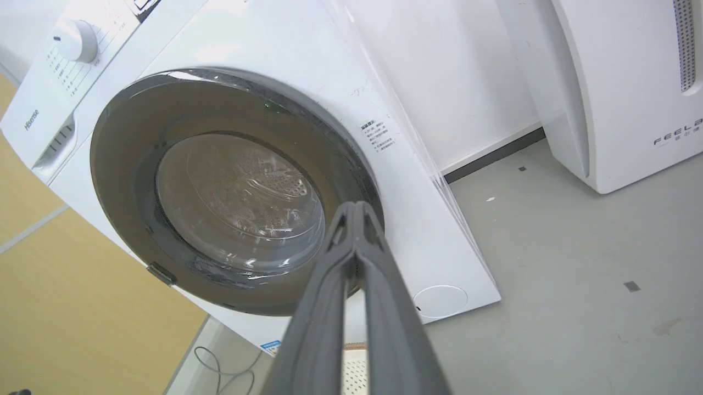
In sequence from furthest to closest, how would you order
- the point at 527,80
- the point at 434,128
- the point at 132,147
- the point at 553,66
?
the point at 434,128 > the point at 527,80 > the point at 553,66 > the point at 132,147

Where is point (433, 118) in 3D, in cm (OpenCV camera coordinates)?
(27.1, -24.5, 86.5)

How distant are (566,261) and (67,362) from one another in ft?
4.60

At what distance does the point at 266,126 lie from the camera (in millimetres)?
347

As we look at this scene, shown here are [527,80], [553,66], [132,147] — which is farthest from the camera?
[527,80]

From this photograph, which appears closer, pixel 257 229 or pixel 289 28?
pixel 289 28

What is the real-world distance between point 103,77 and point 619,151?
3.052 ft

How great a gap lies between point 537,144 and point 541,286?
52.6 cm

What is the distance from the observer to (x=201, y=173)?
0.48m

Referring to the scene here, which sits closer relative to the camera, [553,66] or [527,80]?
[553,66]

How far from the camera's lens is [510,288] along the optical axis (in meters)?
0.59

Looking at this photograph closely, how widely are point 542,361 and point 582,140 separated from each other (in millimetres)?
456

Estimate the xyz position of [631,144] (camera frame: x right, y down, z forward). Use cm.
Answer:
(57.1, -10.1, 51.9)

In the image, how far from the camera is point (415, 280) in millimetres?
531

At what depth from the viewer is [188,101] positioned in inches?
13.36

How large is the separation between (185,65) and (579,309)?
76.4cm

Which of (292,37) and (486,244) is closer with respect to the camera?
(292,37)

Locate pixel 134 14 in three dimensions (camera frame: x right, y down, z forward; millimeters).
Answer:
(-275, -231, 330)

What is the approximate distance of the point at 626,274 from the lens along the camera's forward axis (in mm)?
474

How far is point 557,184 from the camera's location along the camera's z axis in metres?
0.72

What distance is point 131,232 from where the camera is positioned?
0.49 m

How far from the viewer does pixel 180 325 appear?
1.09 m

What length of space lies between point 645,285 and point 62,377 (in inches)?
58.18
